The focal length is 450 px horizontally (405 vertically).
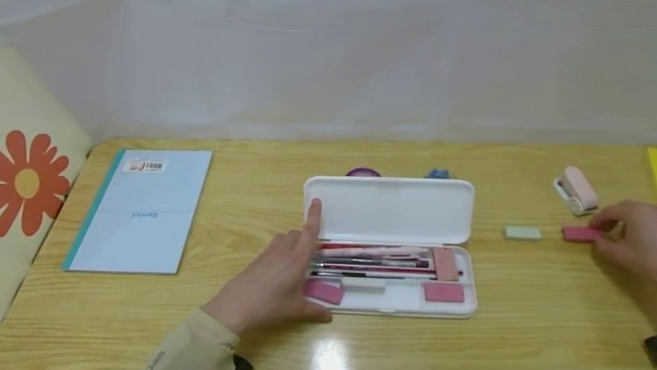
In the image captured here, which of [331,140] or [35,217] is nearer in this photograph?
[35,217]

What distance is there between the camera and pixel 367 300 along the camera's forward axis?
21.26 inches

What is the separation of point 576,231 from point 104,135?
2.239 feet

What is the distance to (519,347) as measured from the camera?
20.33 inches

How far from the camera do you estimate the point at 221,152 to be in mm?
683

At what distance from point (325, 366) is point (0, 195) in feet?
1.40

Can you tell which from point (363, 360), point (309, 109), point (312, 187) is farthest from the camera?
point (309, 109)

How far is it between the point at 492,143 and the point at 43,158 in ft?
2.08

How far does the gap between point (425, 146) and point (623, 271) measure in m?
0.31

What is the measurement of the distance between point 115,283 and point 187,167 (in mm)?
193

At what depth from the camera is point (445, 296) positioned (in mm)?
543

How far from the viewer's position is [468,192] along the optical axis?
547 mm

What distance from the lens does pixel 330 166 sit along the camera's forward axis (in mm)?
673

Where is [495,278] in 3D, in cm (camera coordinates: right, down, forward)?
(20.2, 12.3, 56.2)

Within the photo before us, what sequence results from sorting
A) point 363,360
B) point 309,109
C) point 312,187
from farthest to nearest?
point 309,109
point 312,187
point 363,360

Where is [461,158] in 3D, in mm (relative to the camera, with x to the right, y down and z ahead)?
(199, -45, 677)

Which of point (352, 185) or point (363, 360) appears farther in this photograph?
point (352, 185)

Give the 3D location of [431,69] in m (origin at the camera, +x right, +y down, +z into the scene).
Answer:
(0.135, -0.167, 0.582)

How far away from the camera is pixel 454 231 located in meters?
0.56

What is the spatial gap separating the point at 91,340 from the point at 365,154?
43.3 cm

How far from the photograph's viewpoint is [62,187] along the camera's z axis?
64.0 cm

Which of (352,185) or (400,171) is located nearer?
(352,185)

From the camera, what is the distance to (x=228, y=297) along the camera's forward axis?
45.1cm
